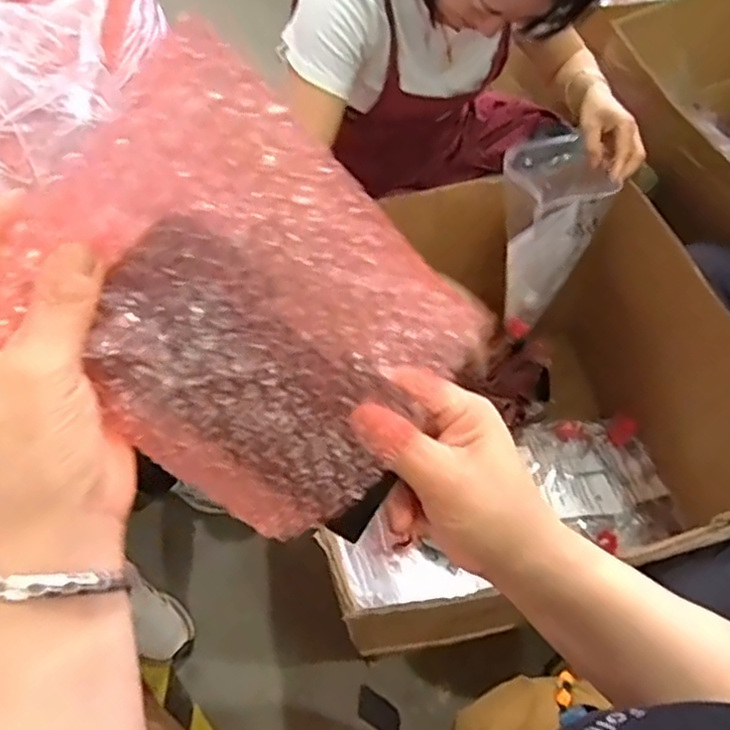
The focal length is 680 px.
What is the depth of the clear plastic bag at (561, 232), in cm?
103.8
